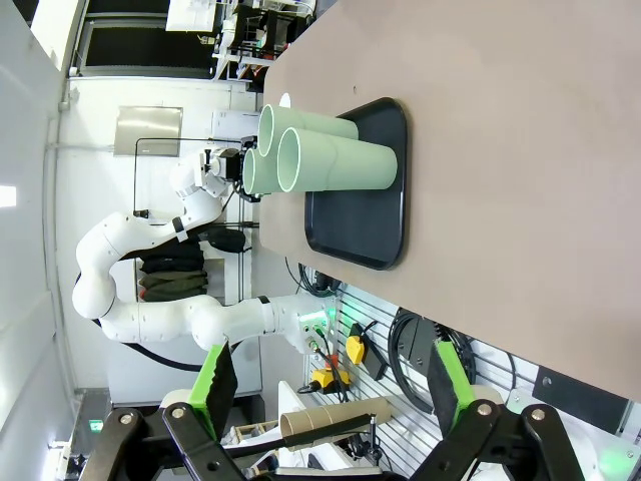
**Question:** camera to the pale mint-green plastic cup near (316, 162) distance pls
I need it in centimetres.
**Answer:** about 44.9 centimetres

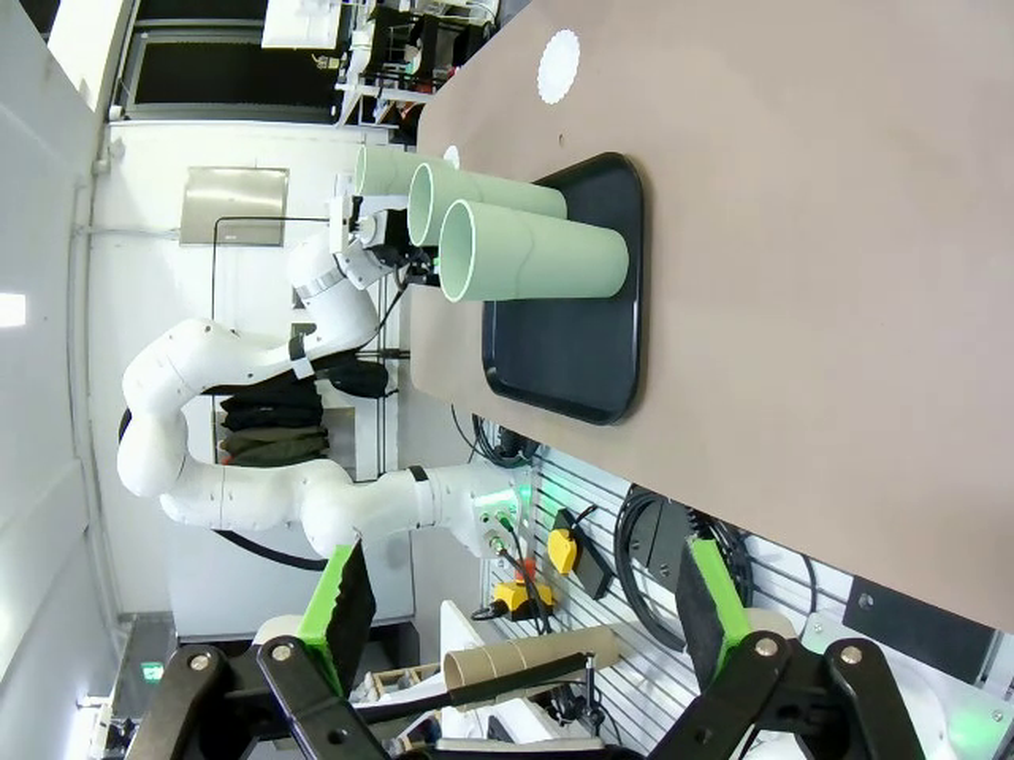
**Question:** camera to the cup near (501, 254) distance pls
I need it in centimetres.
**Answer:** about 44.8 centimetres

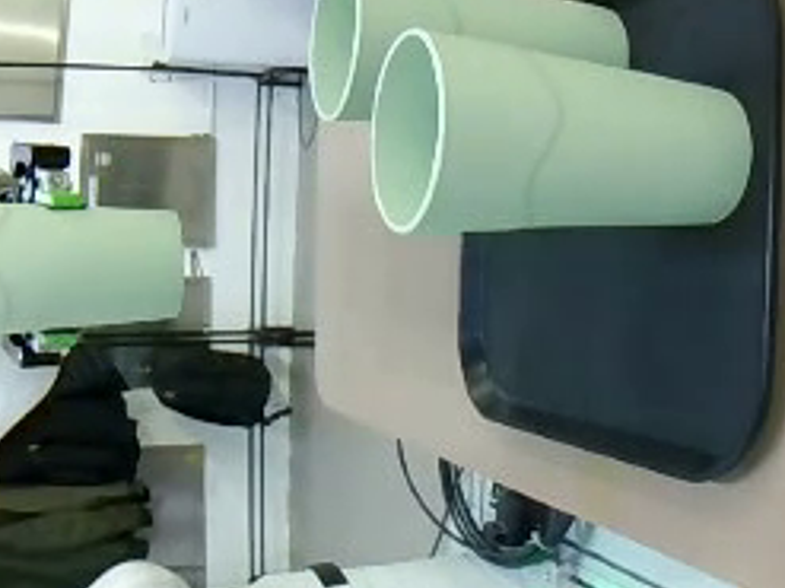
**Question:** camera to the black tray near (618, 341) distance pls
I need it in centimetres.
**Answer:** about 63.3 centimetres

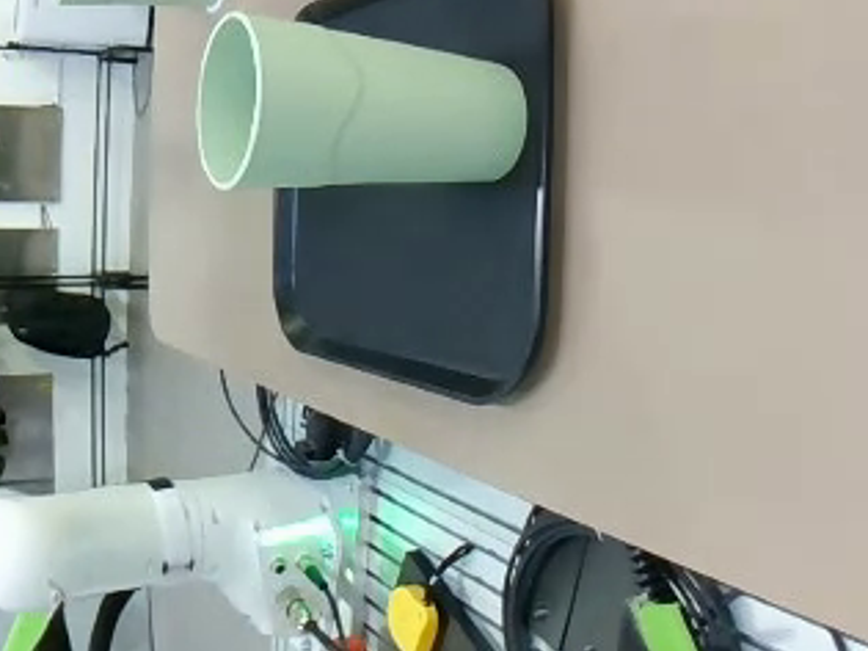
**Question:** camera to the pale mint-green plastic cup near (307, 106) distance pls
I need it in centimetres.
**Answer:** about 45.0 centimetres

